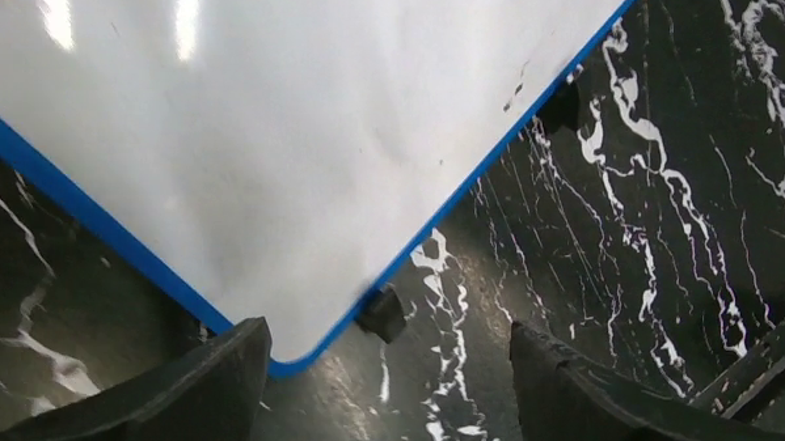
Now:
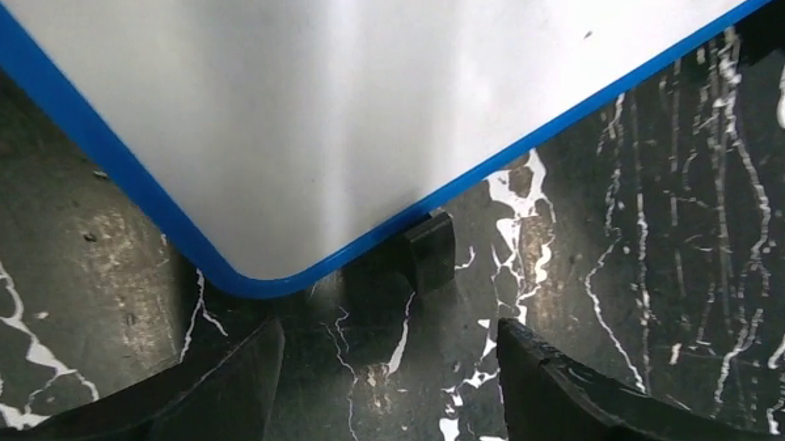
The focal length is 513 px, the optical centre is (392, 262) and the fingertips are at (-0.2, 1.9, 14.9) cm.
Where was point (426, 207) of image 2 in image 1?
[377, 286]
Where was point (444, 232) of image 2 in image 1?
[393, 298]
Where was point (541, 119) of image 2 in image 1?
[432, 212]
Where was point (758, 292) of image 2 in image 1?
[613, 273]
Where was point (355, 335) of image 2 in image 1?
[352, 383]
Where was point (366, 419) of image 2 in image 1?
[377, 439]
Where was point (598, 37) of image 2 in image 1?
[448, 162]
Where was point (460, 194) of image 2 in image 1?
[395, 270]
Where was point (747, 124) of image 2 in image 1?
[565, 169]
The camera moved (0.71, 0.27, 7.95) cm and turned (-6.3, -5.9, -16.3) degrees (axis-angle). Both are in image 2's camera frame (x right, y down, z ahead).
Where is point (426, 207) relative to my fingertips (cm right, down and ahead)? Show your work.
Same point in image 1: (377, 286)
Lens distortion: small
Without the rotation = (377, 286) rotated by (6.3, 5.9, 16.3) degrees = (431, 233)
Disparity in y = 233 - 207 = 26 px
Pixels from centre = 233 - 262 = -29 px
Depth = (focal length * move down - pixels from centre * move ahead) / disparity = (513 * 0.27 - (-29) * 7.95) / 26 = (138.51 - (-230.55)) / 26 = 369.06 / 26 = 14.2 cm
Right of the camera = (x - centre x) * depth / focal length = (426 - 392) * 14.2 / 513 = 0.9 cm
Down from the camera = (y - centre y) * depth / focal length = (207 - 262) * 14.2 / 513 = -1.5 cm
From the fingertips = (right, down, depth) - fingertips = (0.9, -1.5, 14.2) - (-0.2, 1.9, 14.9) = (1.1, -3.4, -0.7) cm
Between the fingers? no
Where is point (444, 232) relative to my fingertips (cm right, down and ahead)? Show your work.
Same point in image 1: (393, 298)
Lens distortion: small
Without the rotation = (393, 298) rotated by (6.3, 5.9, 16.3) degrees = (443, 249)
Disparity in y = 249 - 232 = 17 px
Pixels from centre = 249 - 262 = -13 px
Depth = (focal length * move down - pixels from centre * move ahead) / disparity = (513 * 0.27 - (-13) * 7.95) / 17 = (138.51 - (-103.35)) / 17 = 241.86 / 17 = 14.2 cm
Right of the camera = (x - centre x) * depth / focal length = (444 - 392) * 14.2 / 513 = 1.4 cm
Down from the camera = (y - centre y) * depth / focal length = (232 - 262) * 14.2 / 513 = -0.8 cm
From the fingertips = (right, down, depth) - fingertips = (1.4, -0.8, 14.2) - (-0.2, 1.9, 14.9) = (1.6, -2.7, -0.7) cm
Between the fingers? no
